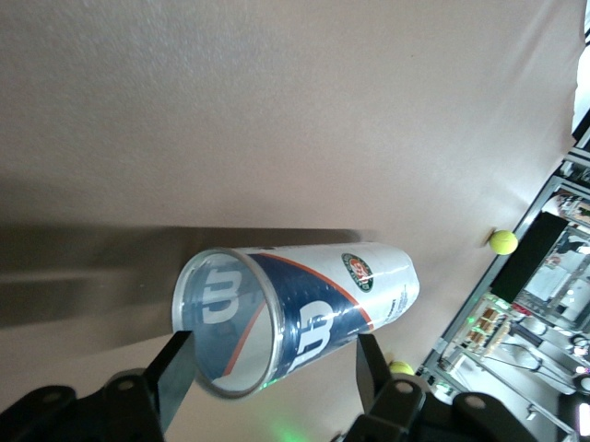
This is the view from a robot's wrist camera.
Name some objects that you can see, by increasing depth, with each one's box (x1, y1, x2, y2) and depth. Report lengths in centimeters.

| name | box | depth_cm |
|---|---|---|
| tennis ball can | [172, 243, 419, 399] | 19.3 |
| yellow tennis ball | [489, 230, 518, 255] | 95.5 |

